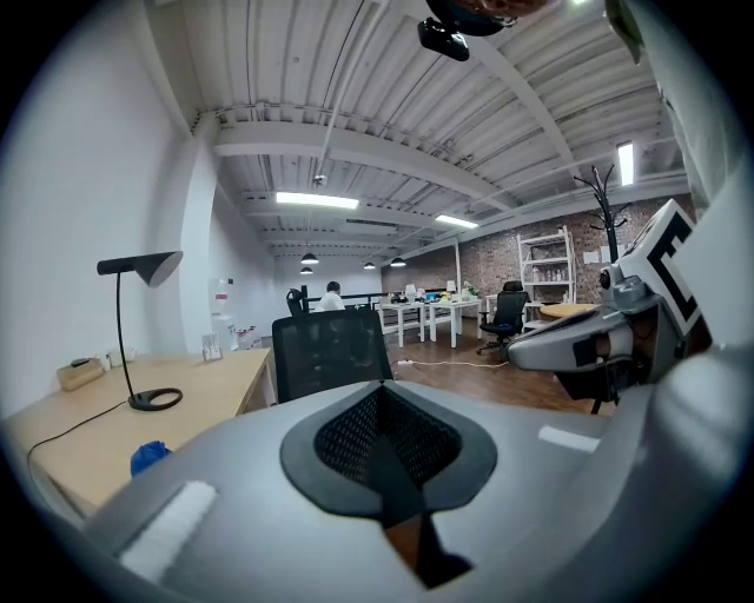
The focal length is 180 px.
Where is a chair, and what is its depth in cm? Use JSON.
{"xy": [331, 351], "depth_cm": 74.4}
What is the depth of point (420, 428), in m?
0.072
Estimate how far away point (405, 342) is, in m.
3.462
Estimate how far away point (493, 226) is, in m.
4.210
